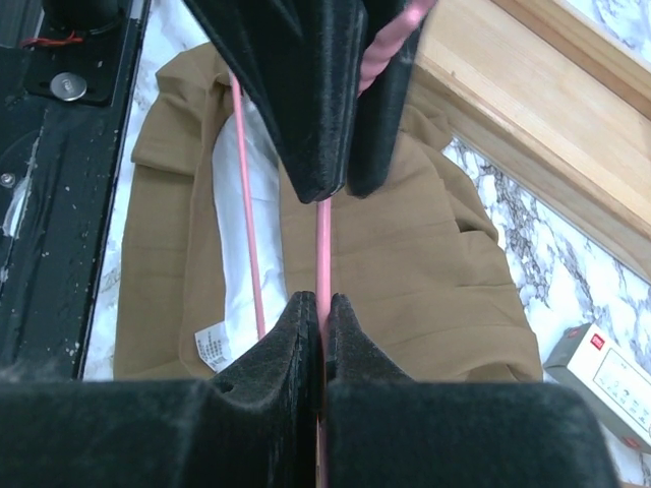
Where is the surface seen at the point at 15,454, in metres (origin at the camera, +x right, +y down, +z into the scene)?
(-0.022, 0.015, 0.031)

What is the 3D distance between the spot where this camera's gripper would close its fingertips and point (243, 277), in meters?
0.25

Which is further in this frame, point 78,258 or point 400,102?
point 78,258

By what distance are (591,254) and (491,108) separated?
0.20 metres

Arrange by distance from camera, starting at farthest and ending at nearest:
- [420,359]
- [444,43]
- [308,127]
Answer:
[444,43] > [420,359] > [308,127]

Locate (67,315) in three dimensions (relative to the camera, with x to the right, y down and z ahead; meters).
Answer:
(-0.201, 0.056, 0.349)

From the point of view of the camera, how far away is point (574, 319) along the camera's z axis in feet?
1.44

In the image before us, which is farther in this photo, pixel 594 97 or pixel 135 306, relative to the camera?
pixel 594 97

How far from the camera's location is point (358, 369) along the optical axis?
0.271 feet

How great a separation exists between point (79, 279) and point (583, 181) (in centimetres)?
47.4

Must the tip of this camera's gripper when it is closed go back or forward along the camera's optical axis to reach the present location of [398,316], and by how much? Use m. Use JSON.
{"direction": "forward", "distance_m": 0.194}

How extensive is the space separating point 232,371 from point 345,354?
0.02m

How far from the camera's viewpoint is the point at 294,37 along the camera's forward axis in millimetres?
96

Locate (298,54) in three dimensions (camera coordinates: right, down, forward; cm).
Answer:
(-0.6, -4.2, 9.7)

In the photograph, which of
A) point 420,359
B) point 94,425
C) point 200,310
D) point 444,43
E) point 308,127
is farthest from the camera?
point 444,43

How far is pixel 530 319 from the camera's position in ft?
1.41

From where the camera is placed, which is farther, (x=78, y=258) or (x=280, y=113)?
(x=78, y=258)

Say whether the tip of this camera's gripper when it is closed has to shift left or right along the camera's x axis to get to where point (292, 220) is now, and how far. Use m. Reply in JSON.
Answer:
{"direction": "left", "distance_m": 0.028}

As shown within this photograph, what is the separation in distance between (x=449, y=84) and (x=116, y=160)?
32.9cm

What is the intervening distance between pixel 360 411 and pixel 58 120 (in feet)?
1.50

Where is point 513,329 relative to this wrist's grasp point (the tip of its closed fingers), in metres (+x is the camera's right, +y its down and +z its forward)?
(0.148, 0.048, 0.194)

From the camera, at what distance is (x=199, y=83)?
16.50 inches

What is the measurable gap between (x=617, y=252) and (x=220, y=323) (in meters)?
0.42

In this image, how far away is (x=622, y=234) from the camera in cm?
44.6

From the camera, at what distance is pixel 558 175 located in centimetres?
44.1

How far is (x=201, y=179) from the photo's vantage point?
38.9cm

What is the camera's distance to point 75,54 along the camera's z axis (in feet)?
1.38
